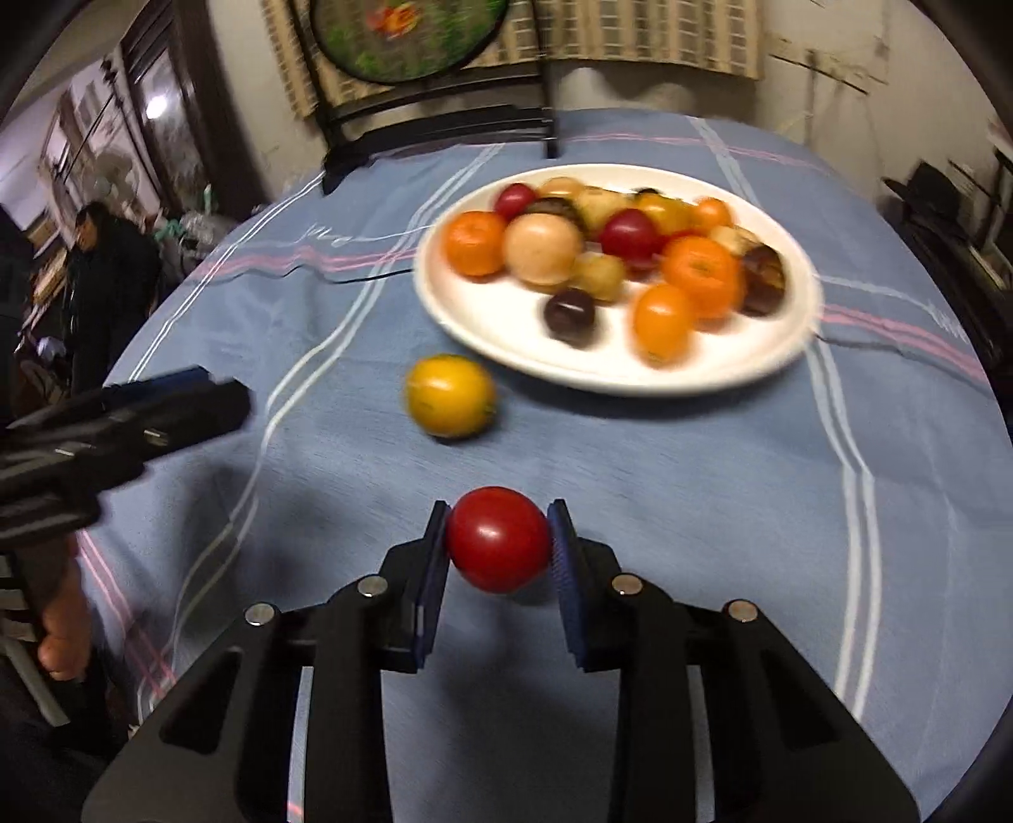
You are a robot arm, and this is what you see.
- Looking at this photo, what's the depth of the red fruit located at (497, 532)? Reply in plain English.
- The z-distance from the camera to the red fruit located at (497, 532) is 10 cm.
- The red fruit located at (497, 532) — how wide is it in reality? Reply in plain English.
- For the red fruit located at (497, 532), the width is 3 cm.
- Please compare the black stand located at (529, 124) and the plate and say which is nearer to the camera. Reply in plain English.
- Weighing the black stand located at (529, 124) against the plate for camera distance, the nearer is the plate.
